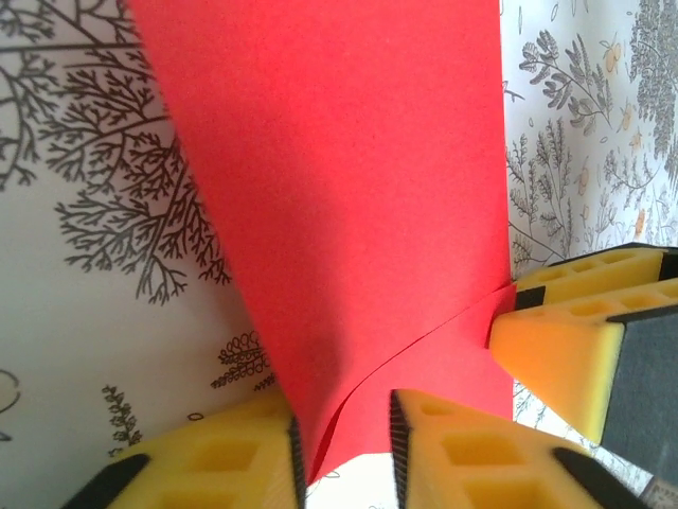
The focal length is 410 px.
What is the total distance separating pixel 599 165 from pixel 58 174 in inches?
9.46

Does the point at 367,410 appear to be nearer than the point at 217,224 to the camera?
No

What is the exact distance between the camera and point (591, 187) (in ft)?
0.704

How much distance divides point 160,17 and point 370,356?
0.089 metres

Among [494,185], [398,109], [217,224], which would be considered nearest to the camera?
[217,224]

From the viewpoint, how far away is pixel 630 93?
9.27 inches

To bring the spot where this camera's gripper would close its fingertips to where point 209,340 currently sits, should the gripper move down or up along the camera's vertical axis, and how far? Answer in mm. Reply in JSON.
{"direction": "up", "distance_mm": 18}

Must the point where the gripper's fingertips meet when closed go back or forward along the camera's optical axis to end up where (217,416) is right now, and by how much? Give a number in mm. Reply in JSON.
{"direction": "back", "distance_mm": 17}

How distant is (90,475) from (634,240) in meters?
0.337

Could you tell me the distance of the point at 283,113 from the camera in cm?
8.4

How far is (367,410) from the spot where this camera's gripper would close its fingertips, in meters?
0.024

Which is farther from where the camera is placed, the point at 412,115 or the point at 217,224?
the point at 412,115

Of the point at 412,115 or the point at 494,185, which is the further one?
the point at 494,185

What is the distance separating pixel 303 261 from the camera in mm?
94

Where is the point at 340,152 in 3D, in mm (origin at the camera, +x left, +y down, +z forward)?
(0, -24, 95)

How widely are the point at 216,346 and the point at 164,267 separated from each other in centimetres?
1.9

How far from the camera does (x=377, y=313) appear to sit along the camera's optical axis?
11.2 centimetres

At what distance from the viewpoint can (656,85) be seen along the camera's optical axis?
269 millimetres

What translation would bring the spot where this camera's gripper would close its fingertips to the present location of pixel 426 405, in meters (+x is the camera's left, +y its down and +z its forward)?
(-0.015, -0.005, -0.014)

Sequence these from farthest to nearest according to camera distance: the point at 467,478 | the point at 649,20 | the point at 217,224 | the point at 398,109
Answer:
1. the point at 649,20
2. the point at 398,109
3. the point at 217,224
4. the point at 467,478

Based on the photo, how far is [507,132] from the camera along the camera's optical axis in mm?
147

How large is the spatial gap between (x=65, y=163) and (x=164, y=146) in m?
0.015

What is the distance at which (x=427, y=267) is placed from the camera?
12.2 centimetres

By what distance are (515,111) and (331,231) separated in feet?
0.311

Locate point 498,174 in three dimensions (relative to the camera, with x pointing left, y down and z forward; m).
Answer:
(-0.053, -0.027, 0.140)

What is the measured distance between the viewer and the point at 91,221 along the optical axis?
6.4 centimetres

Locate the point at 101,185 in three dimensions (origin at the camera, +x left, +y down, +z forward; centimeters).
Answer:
(3.8, -1.1, 6.4)
